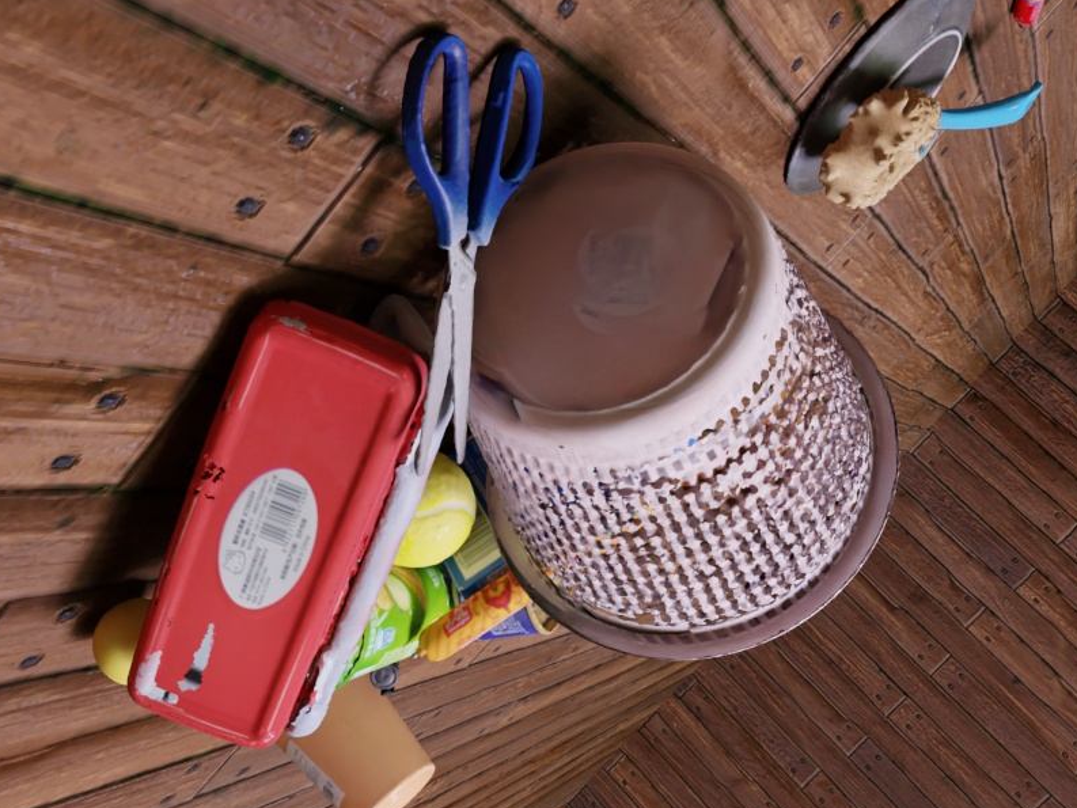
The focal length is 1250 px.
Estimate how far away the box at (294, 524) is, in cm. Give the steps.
Endpoints: (358, 324), (203, 733)
Real size ~ 19.4 cm
Size in the image = sqrt((358 - 203)**2 + (733 - 324)**2) = 437 px
Distance from the camera = focal length * real size / size in the image = 1250 * 19.4 / 437 = 55.5 cm
